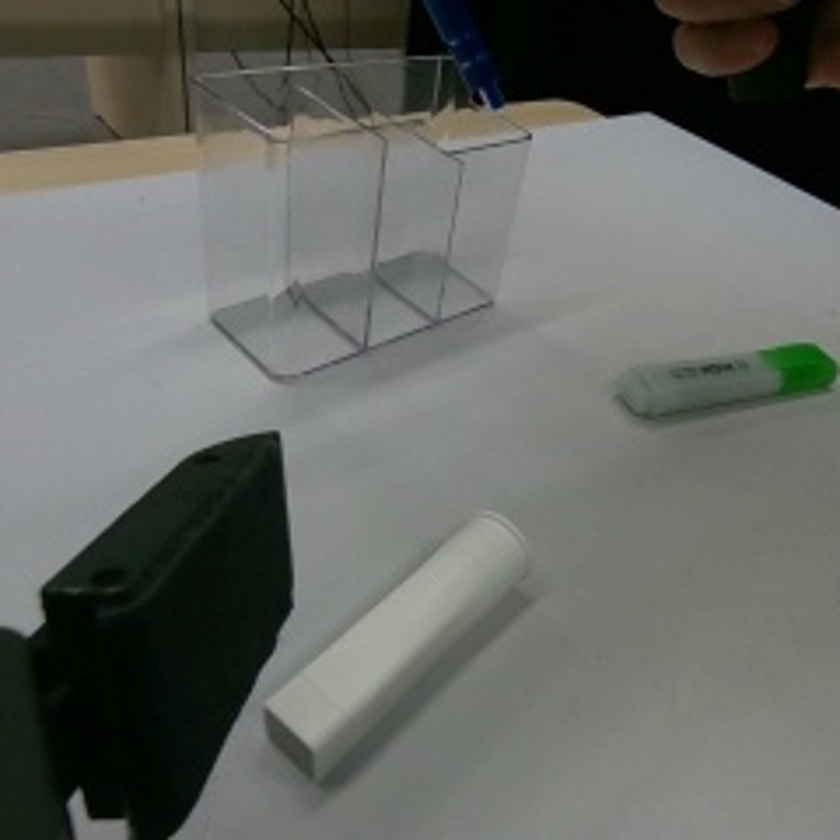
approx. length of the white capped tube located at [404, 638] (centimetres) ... 8.9
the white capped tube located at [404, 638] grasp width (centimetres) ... 2.2
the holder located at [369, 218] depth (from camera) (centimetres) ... 28.6
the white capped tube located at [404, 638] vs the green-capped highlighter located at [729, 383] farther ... green-capped highlighter
